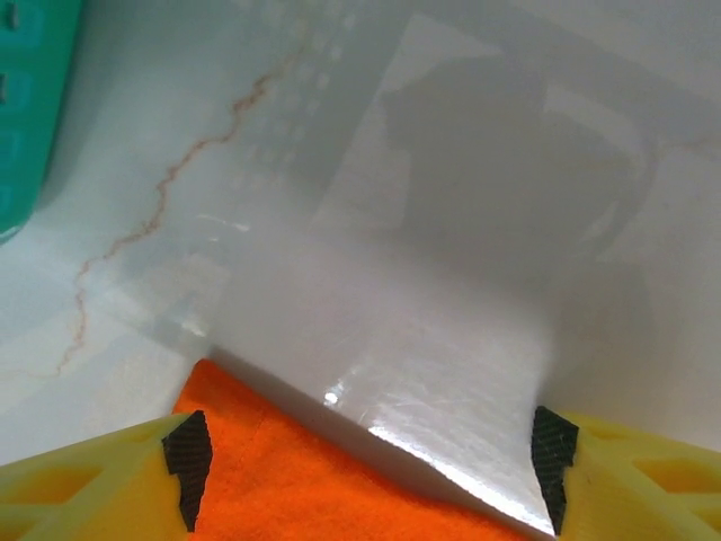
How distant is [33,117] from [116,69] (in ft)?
0.06

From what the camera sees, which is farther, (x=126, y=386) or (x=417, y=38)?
(x=126, y=386)

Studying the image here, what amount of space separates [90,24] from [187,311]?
6.1 cm

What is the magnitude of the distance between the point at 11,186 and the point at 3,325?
0.05 m

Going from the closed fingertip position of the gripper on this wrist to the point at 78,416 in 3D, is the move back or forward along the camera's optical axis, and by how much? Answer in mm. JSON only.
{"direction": "forward", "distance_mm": 25}

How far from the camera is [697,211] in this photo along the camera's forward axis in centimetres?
7.4

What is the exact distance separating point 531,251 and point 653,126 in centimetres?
2.8

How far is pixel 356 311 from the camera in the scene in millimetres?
92

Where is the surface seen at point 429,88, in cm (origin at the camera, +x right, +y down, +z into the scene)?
(1.2, -3.2, 7.7)

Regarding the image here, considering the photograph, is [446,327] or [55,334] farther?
[55,334]

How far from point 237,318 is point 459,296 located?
0.05m

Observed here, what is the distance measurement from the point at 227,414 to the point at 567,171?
0.293ft

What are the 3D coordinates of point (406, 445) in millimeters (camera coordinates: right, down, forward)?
(10, 40, 100)

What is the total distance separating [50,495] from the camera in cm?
6.7

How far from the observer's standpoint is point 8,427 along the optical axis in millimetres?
125

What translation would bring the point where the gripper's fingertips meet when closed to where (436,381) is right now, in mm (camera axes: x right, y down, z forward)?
(14, -11, 0)

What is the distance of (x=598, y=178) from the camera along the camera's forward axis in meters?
0.08

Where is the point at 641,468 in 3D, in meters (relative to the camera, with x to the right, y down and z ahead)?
(0.045, 0.032, 0.070)

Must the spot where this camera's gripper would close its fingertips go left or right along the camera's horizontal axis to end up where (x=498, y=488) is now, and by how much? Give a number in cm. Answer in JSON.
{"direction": "right", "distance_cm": 2.9}

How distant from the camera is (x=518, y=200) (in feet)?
0.26

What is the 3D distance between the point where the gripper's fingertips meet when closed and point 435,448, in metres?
0.02

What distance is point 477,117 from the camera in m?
0.08

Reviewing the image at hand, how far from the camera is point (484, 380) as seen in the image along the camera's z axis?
0.09 meters

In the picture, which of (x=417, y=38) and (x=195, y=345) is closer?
(x=417, y=38)

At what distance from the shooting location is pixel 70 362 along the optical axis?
11.3 cm
